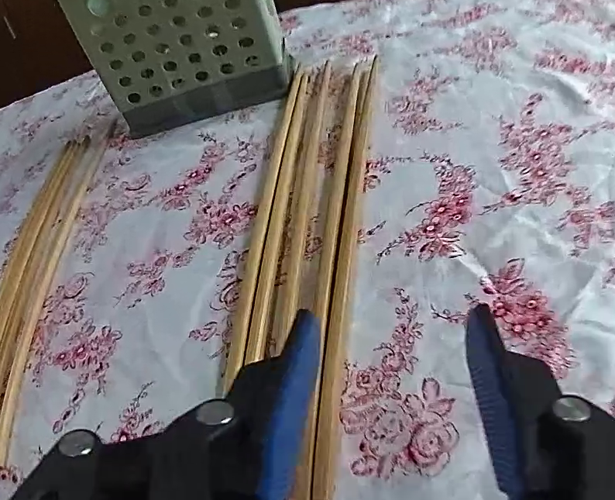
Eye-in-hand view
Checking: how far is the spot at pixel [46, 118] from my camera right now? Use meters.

Approximately 0.419m.

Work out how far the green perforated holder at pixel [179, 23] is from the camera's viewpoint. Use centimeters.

Approximately 26.9cm.

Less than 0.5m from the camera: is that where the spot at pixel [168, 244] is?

Yes.

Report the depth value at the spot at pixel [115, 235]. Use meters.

Approximately 0.269m.

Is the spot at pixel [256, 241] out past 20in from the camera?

No.

